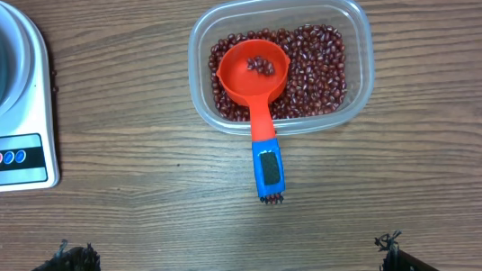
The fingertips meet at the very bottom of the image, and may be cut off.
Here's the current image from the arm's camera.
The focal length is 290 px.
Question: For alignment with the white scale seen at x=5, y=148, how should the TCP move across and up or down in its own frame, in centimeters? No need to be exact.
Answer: Left by 27 cm, then down by 6 cm.

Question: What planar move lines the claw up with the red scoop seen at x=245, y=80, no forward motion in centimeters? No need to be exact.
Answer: Right by 0 cm, then up by 2 cm.

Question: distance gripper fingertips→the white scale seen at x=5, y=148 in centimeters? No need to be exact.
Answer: 36 cm.

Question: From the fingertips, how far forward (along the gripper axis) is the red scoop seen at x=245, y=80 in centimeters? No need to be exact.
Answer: 23 cm.

